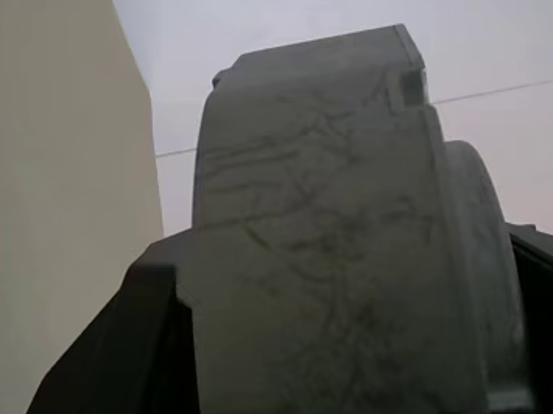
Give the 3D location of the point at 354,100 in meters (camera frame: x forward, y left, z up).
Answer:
(0.075, -0.010, 0.013)

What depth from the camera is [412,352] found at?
61 mm

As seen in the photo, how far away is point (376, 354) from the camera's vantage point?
6.1 cm

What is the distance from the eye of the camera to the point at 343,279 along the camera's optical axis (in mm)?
63

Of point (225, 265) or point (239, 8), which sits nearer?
point (225, 265)

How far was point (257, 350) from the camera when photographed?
0.06m

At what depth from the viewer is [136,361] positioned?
6.5 cm

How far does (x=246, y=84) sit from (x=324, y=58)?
12mm

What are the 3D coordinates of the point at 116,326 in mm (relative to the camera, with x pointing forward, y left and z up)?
(69, 18, -13)

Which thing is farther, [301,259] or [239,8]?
[239,8]

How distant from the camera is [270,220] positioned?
67 millimetres

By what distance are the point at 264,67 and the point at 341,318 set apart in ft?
0.13

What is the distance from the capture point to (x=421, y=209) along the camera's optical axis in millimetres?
66

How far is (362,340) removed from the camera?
0.201 feet

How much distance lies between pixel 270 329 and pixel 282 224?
0.01 metres

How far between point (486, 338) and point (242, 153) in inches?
1.37

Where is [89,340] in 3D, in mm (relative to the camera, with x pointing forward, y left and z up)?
(69, 21, -15)

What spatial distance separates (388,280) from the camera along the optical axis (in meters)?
0.06

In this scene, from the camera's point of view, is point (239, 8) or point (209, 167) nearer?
point (209, 167)
